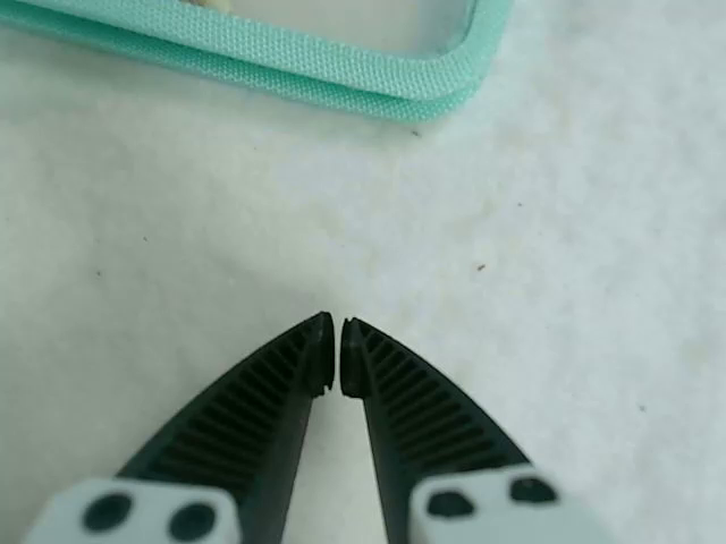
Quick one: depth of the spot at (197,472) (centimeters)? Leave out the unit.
8.4
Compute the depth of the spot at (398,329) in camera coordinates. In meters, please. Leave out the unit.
0.151
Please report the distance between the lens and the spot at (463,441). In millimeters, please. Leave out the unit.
91
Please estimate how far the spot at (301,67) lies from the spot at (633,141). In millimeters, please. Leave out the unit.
105
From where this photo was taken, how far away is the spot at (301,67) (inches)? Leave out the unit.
5.9
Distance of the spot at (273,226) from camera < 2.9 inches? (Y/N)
N
